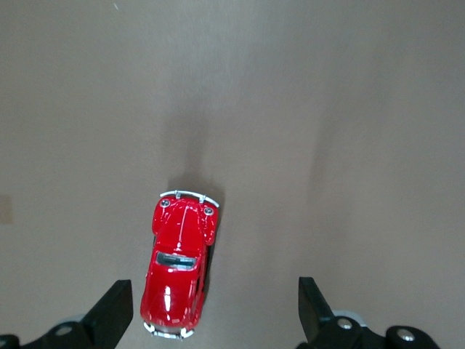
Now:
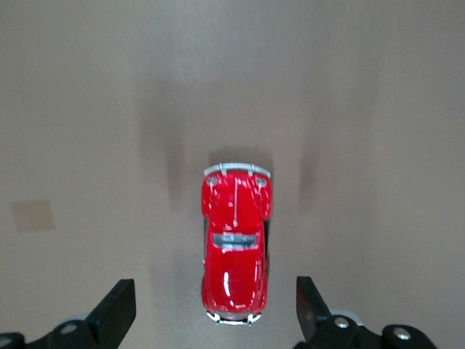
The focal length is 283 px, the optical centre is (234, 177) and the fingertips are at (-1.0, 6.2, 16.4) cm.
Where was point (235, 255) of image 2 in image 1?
[174, 273]
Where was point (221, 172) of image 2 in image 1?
[176, 196]
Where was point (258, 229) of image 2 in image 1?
[198, 252]
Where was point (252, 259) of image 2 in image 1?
[188, 279]
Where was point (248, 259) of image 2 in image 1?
[185, 278]
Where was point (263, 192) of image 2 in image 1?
[209, 219]
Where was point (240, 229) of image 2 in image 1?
[182, 250]
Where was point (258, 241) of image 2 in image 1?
[197, 263]
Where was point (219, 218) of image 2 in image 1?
[165, 237]
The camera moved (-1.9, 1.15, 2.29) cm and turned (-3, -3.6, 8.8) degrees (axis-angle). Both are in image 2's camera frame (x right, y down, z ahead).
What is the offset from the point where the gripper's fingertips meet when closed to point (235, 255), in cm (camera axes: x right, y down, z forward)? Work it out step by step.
In image 1: (174, 273)
Lens distortion: small
Without the rotation = (174, 273) rotated by (3, 3.6, -8.8) degrees = (207, 262)
Shift in x = 207 − 235 = -28 px
Pixels from centre = 207 − 234 = -27 px
Depth = (focal length × move right − pixels from centre × move ahead) ÷ shift = (283 × (-1.9) − (-27) × 2.29) ÷ (-28) = (-537.7 − (-61.83)) ÷ (-28) = -475.87 ÷ (-28) = 17.0 cm
Right of the camera = (x − centre x) × depth ÷ focal length = (235 − 234) × 17.0 ÷ 283 = 0.1 cm
Down from the camera = (y − centre y) × depth ÷ focal length = (255 − 177) × 17.0 ÷ 283 = 4.7 cm
Offset = (right, down, depth) − fingertips = (0.1, 4.7, 17.0) − (-1.0, 6.2, 16.4) = (1.1, -1.5, 0.6) cm
Between the fingers? maybe
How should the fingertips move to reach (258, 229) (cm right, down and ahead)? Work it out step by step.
In image 1: (198, 252)
Lens distortion: small
Without the rotation = (198, 252) rotated by (3, 3.6, -8.8) degrees = (227, 239)
Shift in x = 227 − 258 = -31 px
Pixels from centre = 227 − 234 = -7 px
Depth = (focal length × move right − pixels from centre × move ahead) ÷ shift = (283 × (-1.9) − (-7) × 2.29) ÷ (-31) = (-537.7 − (-16.03)) ÷ (-31) = -521.67 ÷ (-31) = 16.8 cm
Right of the camera = (x − centre x) × depth ÷ focal length = (258 − 234) × 16.8 ÷ 283 = 1.4 cm
Down from the camera = (y − centre y) × depth ÷ focal length = (229 − 177) × 16.8 ÷ 283 = 3.1 cm
Offset = (right, down, depth) − fingertips = (1.4, 3.1, 16.8) − (-1.0, 6.2, 16.4) = (2.4, -3.1, 0.4) cm
Between the fingers? no
